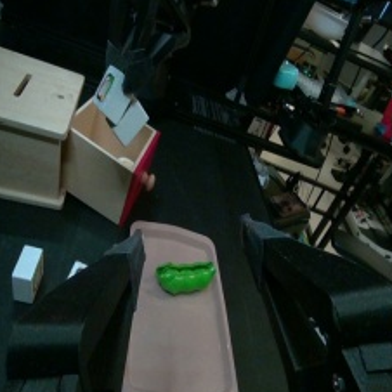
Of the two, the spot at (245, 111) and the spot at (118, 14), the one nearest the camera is the spot at (118, 14).
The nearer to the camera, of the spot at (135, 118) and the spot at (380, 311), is the spot at (380, 311).
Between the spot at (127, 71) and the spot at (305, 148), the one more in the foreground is the spot at (127, 71).
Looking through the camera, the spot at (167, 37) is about thirty-one centimetres away.
